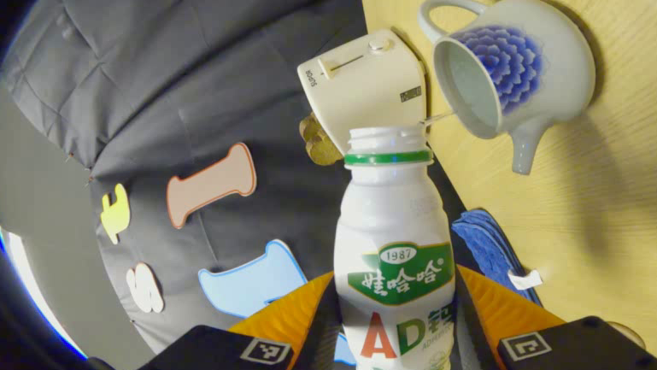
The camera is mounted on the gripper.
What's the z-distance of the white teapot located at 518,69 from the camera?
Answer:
Approx. 3.1 inches
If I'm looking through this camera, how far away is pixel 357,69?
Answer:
Approx. 13.2 inches
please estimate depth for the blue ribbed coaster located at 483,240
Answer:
Approx. 15.0 inches
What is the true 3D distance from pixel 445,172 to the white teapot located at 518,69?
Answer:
Approx. 18.4 inches
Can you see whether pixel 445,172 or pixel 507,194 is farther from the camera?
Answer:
Pixel 445,172
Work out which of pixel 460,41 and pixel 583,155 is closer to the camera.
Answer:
Pixel 460,41
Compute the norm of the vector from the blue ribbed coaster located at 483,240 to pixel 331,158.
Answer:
Approx. 12.4 inches
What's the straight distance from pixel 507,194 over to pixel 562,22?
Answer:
Approx. 10.1 inches
